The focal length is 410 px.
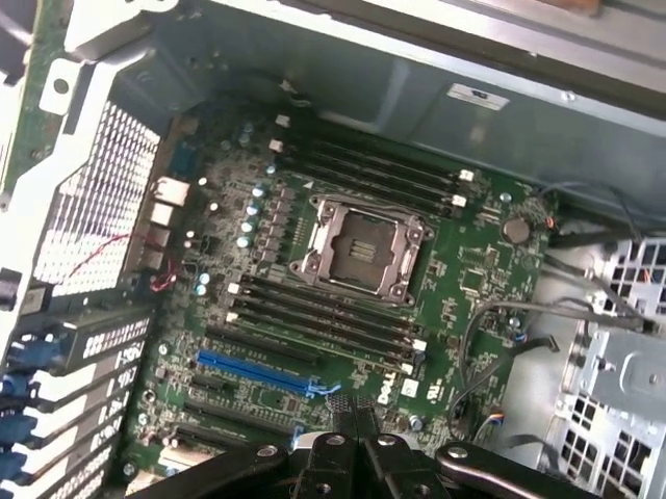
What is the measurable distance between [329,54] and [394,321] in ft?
0.654

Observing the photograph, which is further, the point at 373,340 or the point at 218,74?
the point at 373,340

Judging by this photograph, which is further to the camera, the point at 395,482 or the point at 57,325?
the point at 57,325

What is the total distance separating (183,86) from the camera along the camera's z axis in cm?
25.2

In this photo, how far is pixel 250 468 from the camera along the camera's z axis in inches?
3.57

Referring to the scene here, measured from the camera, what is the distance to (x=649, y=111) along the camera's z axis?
0.597ft

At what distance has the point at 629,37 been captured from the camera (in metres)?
0.358

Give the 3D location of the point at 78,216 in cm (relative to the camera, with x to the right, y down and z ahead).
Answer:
(-14.1, -2.1, 22.5)

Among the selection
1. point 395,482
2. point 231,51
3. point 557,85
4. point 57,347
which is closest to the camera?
point 395,482

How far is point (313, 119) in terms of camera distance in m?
0.330

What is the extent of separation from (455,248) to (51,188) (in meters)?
0.272

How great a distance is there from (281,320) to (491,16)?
12.60 inches

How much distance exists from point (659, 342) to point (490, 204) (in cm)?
14.6

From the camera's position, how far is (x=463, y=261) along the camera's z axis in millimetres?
332

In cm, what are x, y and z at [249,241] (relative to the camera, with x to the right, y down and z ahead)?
(-6.6, -1.0, 32.8)

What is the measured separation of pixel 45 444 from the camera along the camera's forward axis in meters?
0.223

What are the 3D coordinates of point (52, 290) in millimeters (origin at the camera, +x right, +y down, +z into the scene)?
(-140, 18, 203)

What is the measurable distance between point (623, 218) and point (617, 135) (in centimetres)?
16.4

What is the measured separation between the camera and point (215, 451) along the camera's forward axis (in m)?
0.328

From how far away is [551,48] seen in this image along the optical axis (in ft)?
1.167

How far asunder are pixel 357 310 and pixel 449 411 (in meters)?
0.109

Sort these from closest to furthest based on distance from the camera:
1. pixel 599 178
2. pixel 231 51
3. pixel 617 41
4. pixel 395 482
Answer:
pixel 395 482
pixel 231 51
pixel 599 178
pixel 617 41

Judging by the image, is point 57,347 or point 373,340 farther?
point 373,340
